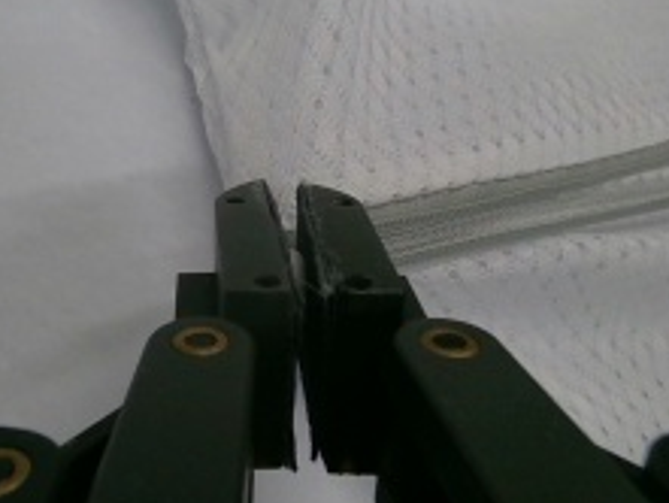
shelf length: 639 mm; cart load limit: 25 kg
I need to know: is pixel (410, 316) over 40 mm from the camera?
yes
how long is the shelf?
the shelf is 639 mm long.
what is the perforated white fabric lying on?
the perforated fabric is lying on a plain white surface.
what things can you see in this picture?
a black gripper, white mesh fabric with a grey stripe, a plain white surface
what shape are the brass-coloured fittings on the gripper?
round rings
